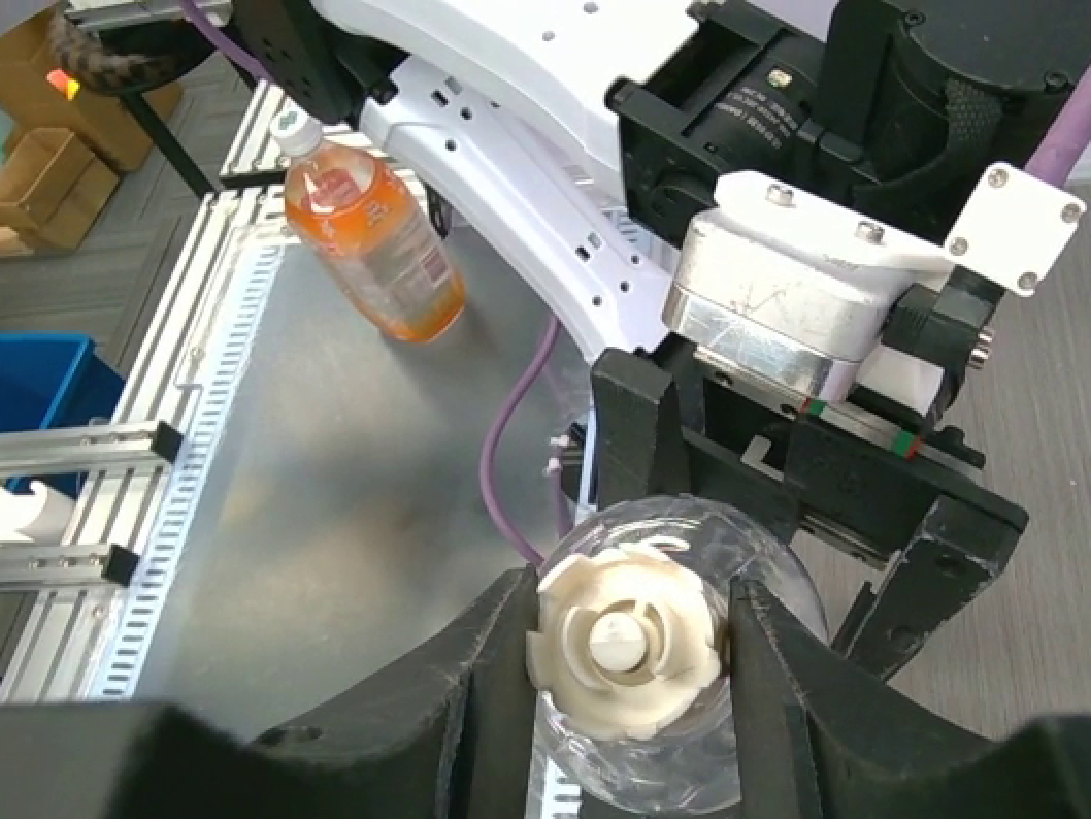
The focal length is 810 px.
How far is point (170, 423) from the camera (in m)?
0.725
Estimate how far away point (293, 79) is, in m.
0.391
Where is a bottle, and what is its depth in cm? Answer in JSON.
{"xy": [353, 211], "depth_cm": 57.7}
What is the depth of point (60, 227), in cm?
214.6
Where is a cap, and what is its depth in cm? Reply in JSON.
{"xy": [623, 648], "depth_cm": 12.7}
